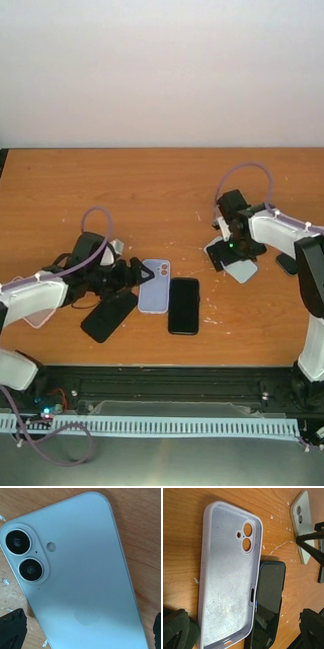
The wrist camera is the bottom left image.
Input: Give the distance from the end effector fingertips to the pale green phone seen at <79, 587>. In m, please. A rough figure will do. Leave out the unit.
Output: 0.02
